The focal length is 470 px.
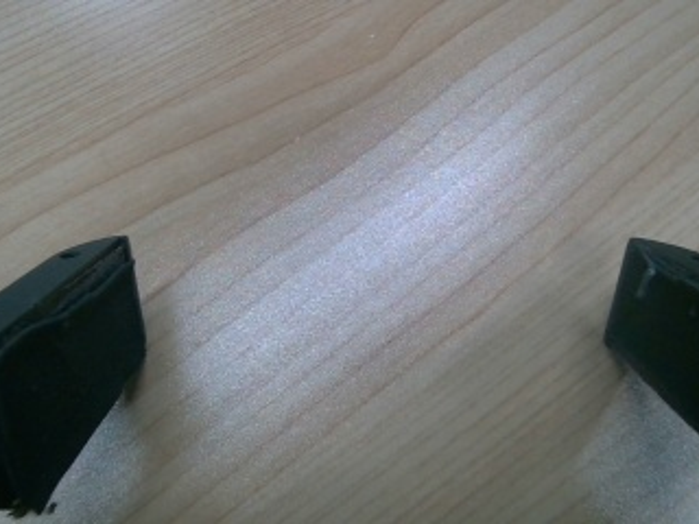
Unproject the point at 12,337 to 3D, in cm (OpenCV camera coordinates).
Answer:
(-4.4, 1.0, 6.0)

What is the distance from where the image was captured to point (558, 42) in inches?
5.73

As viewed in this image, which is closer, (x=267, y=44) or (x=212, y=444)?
(x=212, y=444)

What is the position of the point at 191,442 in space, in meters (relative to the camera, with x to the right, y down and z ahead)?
(-0.039, 0.045, 0.116)

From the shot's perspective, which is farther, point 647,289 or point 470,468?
point 470,468

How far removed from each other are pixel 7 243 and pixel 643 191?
0.586 feet

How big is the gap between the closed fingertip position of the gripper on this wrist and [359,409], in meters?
0.032

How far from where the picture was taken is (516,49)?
145 mm

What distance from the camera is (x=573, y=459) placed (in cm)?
11.8

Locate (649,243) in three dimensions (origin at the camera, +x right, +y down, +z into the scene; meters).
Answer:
(0.055, -0.003, 0.087)

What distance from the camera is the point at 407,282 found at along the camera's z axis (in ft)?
0.417

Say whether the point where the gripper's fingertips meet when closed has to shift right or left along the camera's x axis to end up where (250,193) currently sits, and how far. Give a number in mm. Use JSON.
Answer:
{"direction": "left", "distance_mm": 37}

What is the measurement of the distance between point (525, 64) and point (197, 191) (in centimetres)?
10.5

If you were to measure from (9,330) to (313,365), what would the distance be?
0.073 metres

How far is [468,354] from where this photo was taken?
0.123m

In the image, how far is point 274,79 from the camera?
0.142 meters

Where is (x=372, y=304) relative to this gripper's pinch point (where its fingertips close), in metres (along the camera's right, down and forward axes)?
(-0.003, 0.005, 0.013)

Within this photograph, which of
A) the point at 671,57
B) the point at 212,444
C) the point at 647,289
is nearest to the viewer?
the point at 647,289

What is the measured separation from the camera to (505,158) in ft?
0.448

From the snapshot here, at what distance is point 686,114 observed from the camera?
0.140 meters

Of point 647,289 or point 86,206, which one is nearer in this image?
point 647,289

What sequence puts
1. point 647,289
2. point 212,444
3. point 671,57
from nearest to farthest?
point 647,289, point 212,444, point 671,57

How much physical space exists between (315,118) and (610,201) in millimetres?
87

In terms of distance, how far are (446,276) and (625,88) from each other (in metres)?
0.081

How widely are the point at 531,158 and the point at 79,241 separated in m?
0.130

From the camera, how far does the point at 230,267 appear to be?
0.127m

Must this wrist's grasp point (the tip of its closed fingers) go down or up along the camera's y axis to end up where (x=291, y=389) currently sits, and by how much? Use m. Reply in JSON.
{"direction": "down", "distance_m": 0.026}
